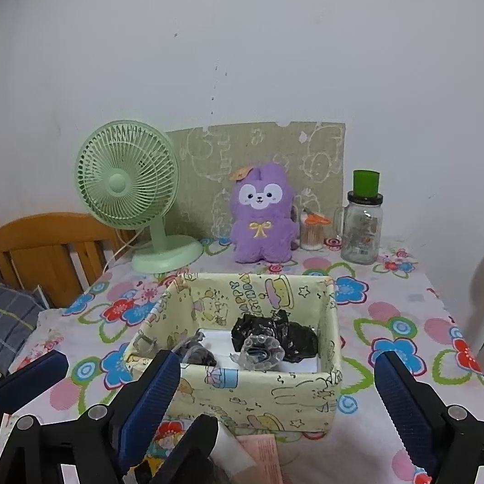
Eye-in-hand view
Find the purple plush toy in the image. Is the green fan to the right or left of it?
Left.
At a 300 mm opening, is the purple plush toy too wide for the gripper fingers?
Nope.
